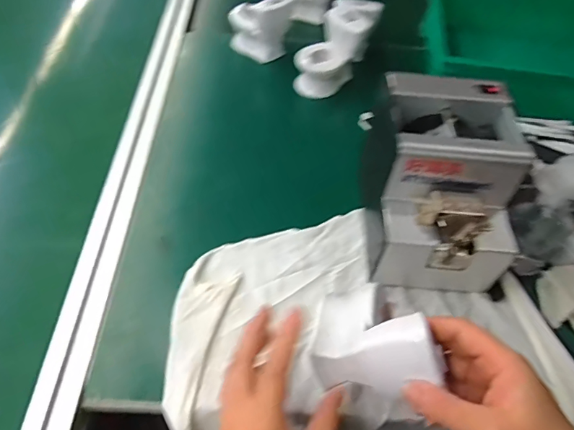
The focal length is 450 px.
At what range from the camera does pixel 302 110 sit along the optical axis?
0.677 meters

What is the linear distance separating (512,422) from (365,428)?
0.520 ft

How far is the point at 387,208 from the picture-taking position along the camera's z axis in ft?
1.469

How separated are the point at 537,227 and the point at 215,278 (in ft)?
1.142

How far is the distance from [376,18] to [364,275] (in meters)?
0.370

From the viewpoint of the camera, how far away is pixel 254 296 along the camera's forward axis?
1.516 feet

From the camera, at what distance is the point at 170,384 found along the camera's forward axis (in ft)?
1.321

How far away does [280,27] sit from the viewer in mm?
678

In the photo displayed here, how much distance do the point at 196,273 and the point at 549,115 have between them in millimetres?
546

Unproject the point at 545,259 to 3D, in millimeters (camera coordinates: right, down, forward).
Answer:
(286, 49, 512)

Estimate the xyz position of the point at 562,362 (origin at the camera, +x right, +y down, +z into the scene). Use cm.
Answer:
(25.7, 13.8, 43.4)

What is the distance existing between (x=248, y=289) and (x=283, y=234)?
8.3cm

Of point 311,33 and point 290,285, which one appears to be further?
point 311,33

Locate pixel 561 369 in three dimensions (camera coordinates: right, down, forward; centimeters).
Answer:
(25.5, 14.4, 43.2)

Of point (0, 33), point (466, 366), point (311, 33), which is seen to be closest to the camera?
point (466, 366)

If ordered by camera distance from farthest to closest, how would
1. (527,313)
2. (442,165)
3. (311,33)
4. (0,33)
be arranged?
1. (0,33)
2. (311,33)
3. (527,313)
4. (442,165)

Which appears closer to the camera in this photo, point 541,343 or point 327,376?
point 327,376

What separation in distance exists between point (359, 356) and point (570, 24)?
27.21 inches

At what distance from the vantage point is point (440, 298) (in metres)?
0.473

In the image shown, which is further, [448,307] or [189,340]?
[448,307]

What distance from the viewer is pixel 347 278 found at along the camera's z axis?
1.611ft

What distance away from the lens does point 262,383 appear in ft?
1.012

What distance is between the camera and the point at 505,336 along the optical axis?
1.495 ft
